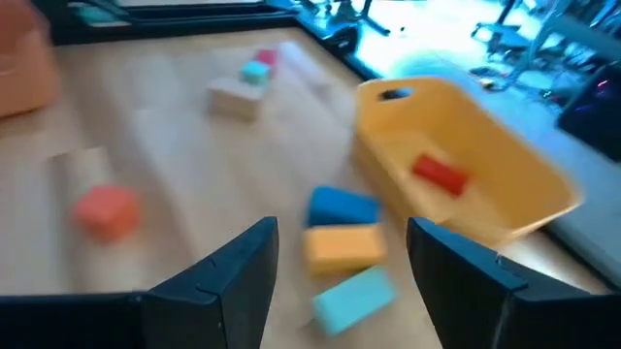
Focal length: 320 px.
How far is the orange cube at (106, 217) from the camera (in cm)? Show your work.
Physical size ≈ 4.5 cm
Edge pixels: (106, 185), (106, 242)
Size in the image = 242 - 185 = 57 px
Depth = focal length × physical size / size in the image = 320 × 4.5 / 57 = 25.3 cm
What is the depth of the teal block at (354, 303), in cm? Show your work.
Physical size ≈ 3.0 cm
Edge pixels: (343, 281), (362, 319)
Size in the image = √((362 - 343)² + (319 - 281)²) = 42 px
Depth = focal length × physical size / size in the image = 320 × 3.0 / 42 = 22.9 cm
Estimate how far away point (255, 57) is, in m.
0.467
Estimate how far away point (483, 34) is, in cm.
338.2
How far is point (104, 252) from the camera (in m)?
0.242
